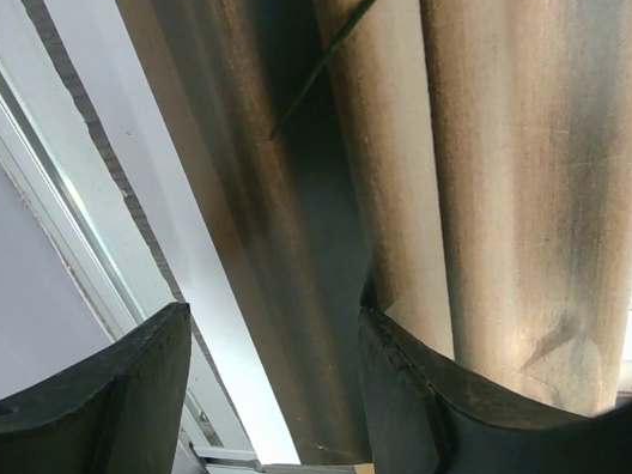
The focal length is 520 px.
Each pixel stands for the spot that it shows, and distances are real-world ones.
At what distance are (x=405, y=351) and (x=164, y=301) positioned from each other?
4.39 inches

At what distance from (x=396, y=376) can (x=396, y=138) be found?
54mm

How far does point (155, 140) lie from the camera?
0.447 feet

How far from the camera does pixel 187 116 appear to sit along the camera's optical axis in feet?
0.424

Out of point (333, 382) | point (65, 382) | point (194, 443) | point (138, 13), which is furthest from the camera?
point (194, 443)

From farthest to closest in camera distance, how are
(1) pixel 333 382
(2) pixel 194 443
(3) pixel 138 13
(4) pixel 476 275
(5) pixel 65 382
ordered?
1. (2) pixel 194 443
2. (1) pixel 333 382
3. (4) pixel 476 275
4. (3) pixel 138 13
5. (5) pixel 65 382

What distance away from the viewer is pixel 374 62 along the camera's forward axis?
0.111 meters

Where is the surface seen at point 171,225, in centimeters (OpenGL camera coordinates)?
(-4.4, 0.3, -15.4)

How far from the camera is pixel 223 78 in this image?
121mm

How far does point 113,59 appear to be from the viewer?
12.4 cm

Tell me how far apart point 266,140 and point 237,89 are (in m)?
0.014

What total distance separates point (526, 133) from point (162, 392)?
9.7 cm

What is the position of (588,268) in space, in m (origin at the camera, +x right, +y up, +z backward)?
(0.067, -0.008, -0.132)

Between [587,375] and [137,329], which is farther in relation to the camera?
[587,375]

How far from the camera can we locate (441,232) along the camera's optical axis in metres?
0.134

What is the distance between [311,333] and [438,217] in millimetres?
61

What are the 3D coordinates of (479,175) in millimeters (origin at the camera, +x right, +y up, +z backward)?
(37, 14, -122)

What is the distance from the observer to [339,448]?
20.9cm

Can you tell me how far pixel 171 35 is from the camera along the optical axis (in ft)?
0.383

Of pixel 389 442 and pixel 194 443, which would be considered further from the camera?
pixel 194 443

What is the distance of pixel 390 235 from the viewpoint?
137 mm

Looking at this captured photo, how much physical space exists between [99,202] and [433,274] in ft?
0.366

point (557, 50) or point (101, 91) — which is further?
point (101, 91)
